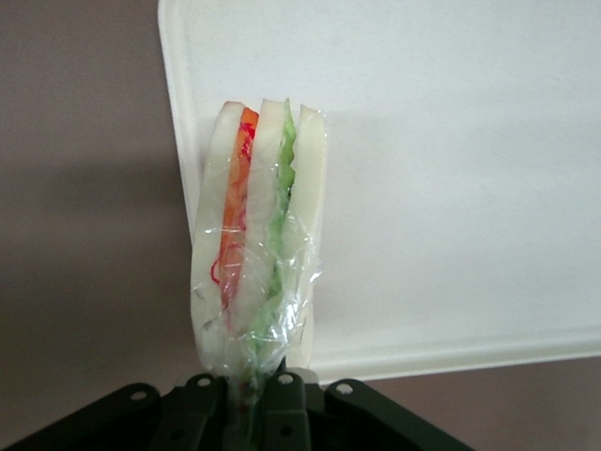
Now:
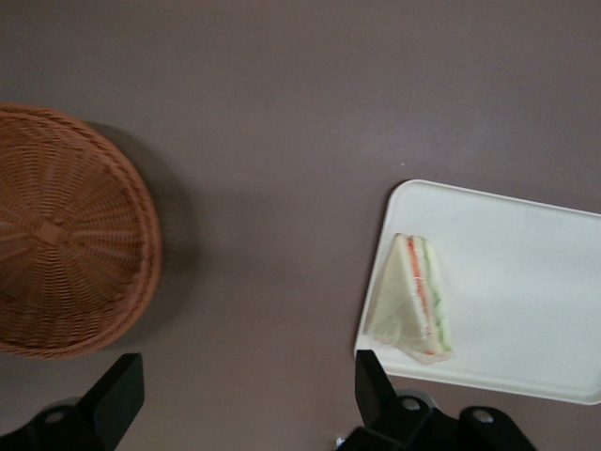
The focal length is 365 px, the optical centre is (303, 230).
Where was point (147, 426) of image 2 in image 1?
out of view
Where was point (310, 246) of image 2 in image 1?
[43, 178]
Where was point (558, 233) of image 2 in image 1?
[567, 14]
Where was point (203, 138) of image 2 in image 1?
out of view
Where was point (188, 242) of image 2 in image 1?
out of view
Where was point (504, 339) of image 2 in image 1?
[494, 265]
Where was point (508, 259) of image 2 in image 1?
[469, 103]
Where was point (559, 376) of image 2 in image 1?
out of view
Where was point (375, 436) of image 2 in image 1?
on the gripper
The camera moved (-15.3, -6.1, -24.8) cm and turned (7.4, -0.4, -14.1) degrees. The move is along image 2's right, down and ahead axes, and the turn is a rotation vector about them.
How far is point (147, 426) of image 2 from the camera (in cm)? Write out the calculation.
In image 1: out of view, so can't triangulate
Estimated depth ≈ 50.9 cm
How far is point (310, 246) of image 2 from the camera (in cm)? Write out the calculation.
In image 1: (43, 178)
Lens distortion: small
With the camera's turn undone = (43, 178) rotated by (-7.4, 0.4, 14.1) degrees = (66, 165)
Shift in x = 66 - 310 = -244 px
Pixels from centre = 66 - 303 = -237 px
Depth = (focal length · move right - pixels from centre · move ahead) / shift = (365 · (-15.3) - (-237) · (-24.8)) / (-244) = (-5584.5 - 5877.6) / (-244) = -11462.1 / (-244) = 47.0 cm
